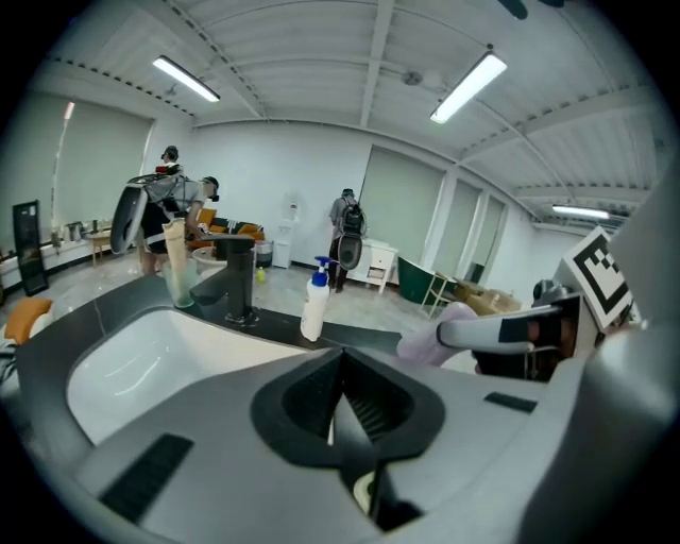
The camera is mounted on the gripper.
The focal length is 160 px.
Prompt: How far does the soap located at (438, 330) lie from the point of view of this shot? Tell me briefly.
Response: I'd estimate 13 centimeters.

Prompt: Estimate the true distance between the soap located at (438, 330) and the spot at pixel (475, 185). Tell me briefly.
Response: roughly 389 centimeters

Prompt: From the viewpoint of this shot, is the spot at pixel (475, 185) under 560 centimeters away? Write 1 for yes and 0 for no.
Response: 1

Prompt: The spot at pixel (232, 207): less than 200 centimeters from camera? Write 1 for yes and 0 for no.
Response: 0

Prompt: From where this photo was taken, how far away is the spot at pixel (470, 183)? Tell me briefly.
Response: It's about 243 centimeters away.

